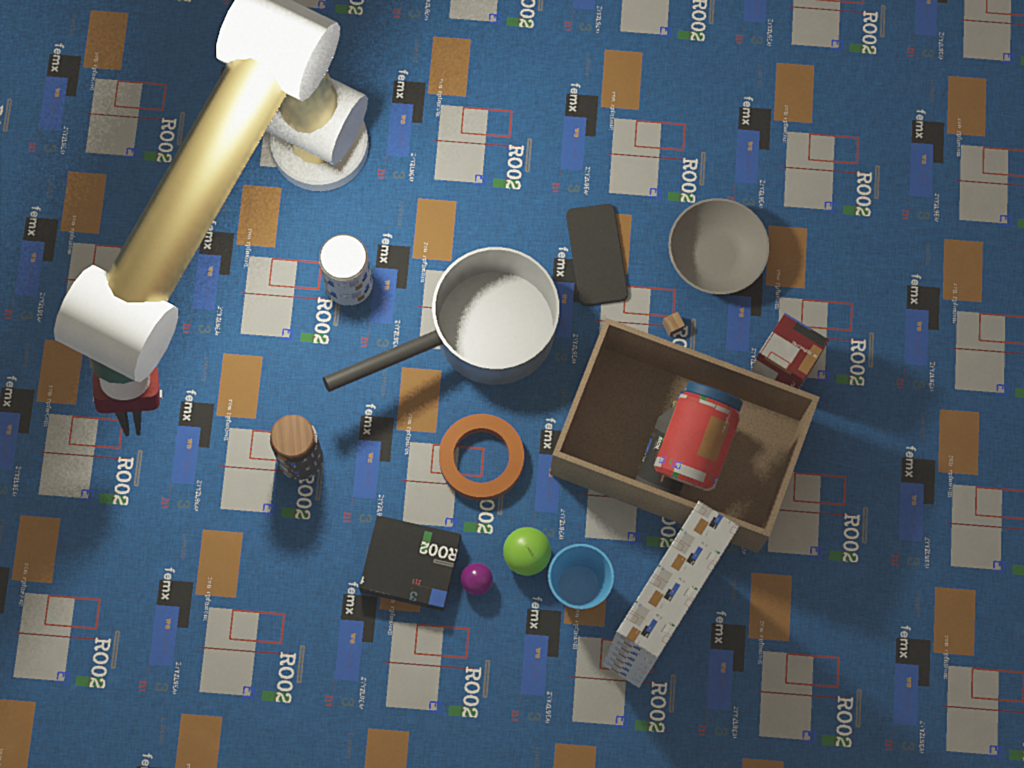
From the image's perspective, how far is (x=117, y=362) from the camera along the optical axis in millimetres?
2528

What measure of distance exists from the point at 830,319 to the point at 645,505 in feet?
1.24

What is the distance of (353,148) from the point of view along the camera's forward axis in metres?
2.93

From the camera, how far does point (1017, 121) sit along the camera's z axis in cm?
299.1

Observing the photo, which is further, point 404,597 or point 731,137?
point 731,137

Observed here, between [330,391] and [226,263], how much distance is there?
289mm

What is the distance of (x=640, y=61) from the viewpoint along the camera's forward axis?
118.41 inches

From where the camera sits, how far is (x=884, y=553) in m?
2.83

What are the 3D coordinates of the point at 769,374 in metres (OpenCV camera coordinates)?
(0.349, -0.013, 2.840)

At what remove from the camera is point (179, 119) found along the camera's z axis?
2977 millimetres

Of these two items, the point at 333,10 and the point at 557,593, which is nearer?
the point at 557,593

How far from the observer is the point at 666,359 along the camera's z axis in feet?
9.30

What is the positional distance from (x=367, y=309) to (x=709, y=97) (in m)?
0.58

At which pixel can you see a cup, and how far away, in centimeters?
(580, 576), 281.3 centimeters

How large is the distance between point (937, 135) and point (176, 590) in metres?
1.24

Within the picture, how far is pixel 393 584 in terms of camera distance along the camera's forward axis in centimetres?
277.7

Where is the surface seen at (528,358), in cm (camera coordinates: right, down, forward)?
(2.2, -3.4, 279.5)

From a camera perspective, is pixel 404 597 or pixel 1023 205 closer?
pixel 404 597
